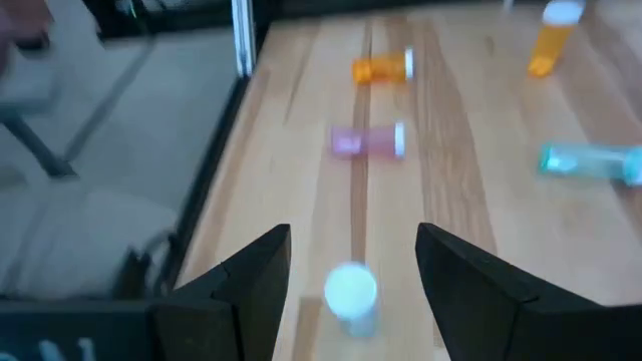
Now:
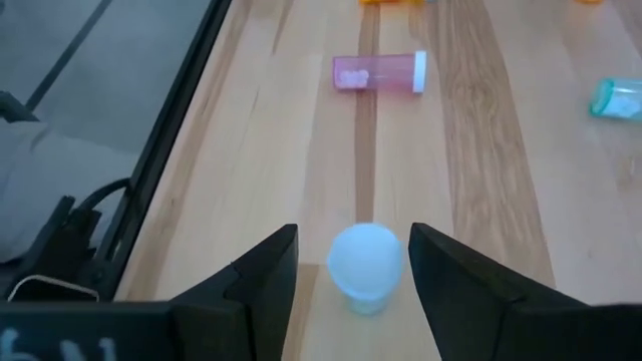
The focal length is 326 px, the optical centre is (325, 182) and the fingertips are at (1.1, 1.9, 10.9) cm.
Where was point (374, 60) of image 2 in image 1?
[365, 131]
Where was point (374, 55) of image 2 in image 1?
[365, 125]
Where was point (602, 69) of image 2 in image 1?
[549, 132]
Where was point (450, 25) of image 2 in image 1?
[427, 98]
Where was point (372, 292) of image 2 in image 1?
[363, 316]
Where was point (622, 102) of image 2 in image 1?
[562, 160]
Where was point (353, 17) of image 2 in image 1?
[349, 94]
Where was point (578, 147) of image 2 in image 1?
[529, 198]
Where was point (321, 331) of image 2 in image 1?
[324, 353]
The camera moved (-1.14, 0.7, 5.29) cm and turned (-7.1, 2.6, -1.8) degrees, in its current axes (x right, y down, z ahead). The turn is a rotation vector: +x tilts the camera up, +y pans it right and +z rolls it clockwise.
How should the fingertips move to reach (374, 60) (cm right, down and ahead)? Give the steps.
In image 1: (365, 131)
Lens distortion: small
With the camera's turn undone = (365, 131) rotated by (7.1, -2.6, 1.8) degrees = (353, 90)
Disparity in y = 90 − 60 = 30 px
Pixels from centre = 90 − 182 = -92 px
Depth = (focal length × move down − pixels from centre × move ahead) ÷ disparity = (326 × 0.7 − (-92) × 5.29) ÷ 30 = (228.2 − (-486.68)) ÷ 30 = 714.88 ÷ 30 = 23.8 cm
Right of the camera = (x − centre x) × depth ÷ focal length = (374 − 325) × 23.8 ÷ 326 = 3.6 cm
Down from the camera = (y − centre y) × depth ÷ focal length = (60 − 182) × 23.8 ÷ 326 = -8.9 cm
Offset = (right, down, depth) − fingertips = (3.6, -8.9, 23.8) − (1.1, 1.9, 10.9) = (2.5, -10.8, 12.9) cm
If I closed now, would that point be between the fingertips? no
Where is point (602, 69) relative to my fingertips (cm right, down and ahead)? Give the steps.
In image 1: (549, 132)
Lens distortion: small
With the camera's turn undone = (549, 132) rotated by (7.1, -2.6, 1.8) degrees = (535, 99)
Disparity in x = 535 − 602 = -67 px
Pixels from centre = 535 − 325 = 210 px
Depth = (focal length × move right − pixels from centre × move ahead) ÷ disparity = (326 × (-1.14) − 210 × 5.29) ÷ (-67) = (-371.64 − 1110.9) ÷ (-67) = -1482.54 ÷ (-67) = 22.1 cm
Right of the camera ≈ 19.0 cm
Down from the camera ≈ -7.7 cm
Offset = (right, down, depth) − fingertips = (19.0, -7.7, 22.1) − (1.1, 1.9, 10.9) = (17.9, -9.6, 11.2) cm
If I closed now, would that point be between the fingertips? no
